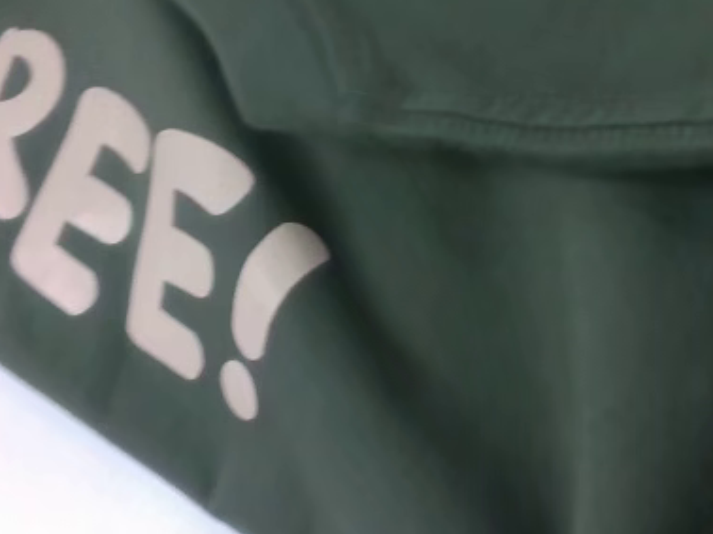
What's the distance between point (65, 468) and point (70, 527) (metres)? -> I'd say 0.014 meters.
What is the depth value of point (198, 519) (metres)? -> Depth: 0.257 meters.
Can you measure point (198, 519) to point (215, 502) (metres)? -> Estimated: 0.007 meters.
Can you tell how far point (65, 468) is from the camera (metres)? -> The camera is 0.277 meters from point (65, 468).
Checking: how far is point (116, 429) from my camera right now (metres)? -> The camera is 0.269 meters from point (116, 429).
